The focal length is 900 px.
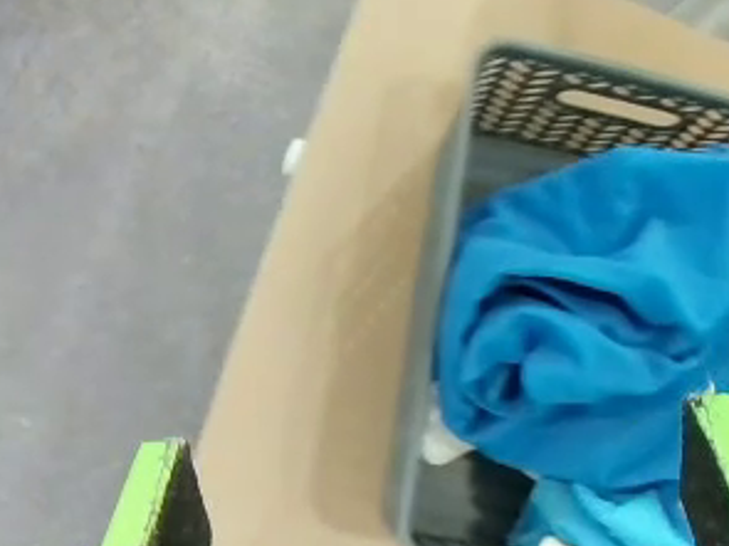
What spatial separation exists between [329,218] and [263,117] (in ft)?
3.213

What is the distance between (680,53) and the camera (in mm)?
671

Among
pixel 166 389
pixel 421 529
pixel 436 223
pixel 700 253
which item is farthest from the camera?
pixel 166 389

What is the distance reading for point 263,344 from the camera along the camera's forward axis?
22.90 inches

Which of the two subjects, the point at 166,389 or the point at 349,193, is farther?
the point at 166,389

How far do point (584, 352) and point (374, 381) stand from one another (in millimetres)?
203

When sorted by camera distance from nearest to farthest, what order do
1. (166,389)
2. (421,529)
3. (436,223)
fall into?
1. (436,223)
2. (421,529)
3. (166,389)

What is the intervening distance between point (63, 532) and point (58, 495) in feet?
0.198

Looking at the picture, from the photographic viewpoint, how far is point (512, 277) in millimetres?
427

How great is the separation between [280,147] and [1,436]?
68.4 centimetres

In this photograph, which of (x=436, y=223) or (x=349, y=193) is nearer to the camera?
(x=436, y=223)

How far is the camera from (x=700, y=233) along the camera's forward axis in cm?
42.5

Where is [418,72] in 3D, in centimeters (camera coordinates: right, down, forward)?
(3.9, -14.5, 63.6)

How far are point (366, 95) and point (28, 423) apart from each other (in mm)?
1005

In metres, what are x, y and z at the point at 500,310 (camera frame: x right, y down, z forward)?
(0.065, 0.018, 0.430)

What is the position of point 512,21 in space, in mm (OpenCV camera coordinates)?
(112, -192, 656)

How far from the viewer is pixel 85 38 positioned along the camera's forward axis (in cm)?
152.9

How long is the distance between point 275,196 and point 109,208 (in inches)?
11.19

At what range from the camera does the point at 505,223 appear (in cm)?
48.4

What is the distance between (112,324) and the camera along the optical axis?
143.4 centimetres

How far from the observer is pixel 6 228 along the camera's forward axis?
1.440 metres

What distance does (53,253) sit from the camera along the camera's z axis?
4.734 ft

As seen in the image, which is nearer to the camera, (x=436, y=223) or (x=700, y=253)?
(x=700, y=253)
